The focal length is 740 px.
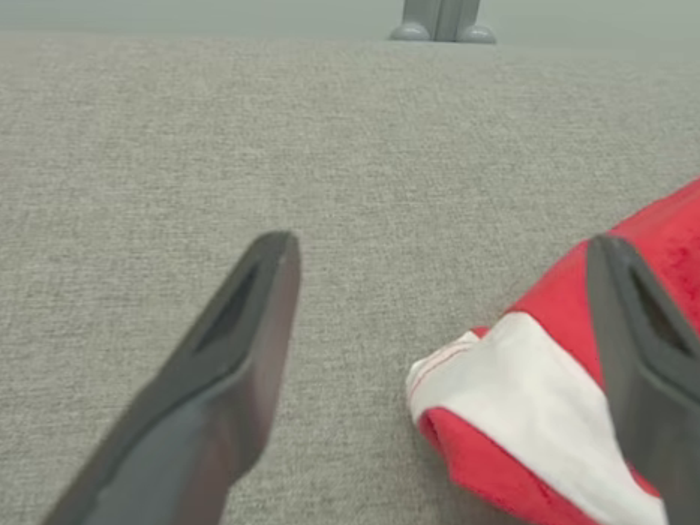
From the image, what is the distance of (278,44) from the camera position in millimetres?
385

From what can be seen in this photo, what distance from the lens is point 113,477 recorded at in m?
0.07

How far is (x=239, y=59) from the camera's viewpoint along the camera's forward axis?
0.36 meters

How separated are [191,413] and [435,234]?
0.19 m

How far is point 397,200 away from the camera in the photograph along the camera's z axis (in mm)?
276

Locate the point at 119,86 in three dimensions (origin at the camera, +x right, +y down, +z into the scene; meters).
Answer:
(-0.102, -0.079, 0.330)

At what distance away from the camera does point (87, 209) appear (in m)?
0.26

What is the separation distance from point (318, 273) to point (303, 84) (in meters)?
0.13

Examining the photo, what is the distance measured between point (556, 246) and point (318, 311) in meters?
0.09

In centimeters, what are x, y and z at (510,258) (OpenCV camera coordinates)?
(5.7, -0.2, 25.5)

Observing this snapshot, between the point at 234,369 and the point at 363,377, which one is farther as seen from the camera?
the point at 363,377

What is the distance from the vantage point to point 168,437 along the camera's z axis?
74 millimetres

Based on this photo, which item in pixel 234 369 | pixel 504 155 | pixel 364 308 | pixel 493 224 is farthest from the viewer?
pixel 504 155

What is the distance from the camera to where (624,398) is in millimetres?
83

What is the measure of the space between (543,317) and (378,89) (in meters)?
0.19

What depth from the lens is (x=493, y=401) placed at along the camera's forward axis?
165 millimetres

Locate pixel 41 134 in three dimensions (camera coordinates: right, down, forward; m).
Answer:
(-0.120, -0.051, 0.293)

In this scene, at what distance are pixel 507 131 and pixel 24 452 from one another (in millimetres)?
224

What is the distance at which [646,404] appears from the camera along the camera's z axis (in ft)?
0.26

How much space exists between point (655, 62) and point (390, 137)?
7.33 inches

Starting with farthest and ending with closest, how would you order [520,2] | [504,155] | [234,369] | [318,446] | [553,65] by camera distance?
[520,2], [553,65], [504,155], [318,446], [234,369]

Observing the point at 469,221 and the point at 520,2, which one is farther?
the point at 520,2
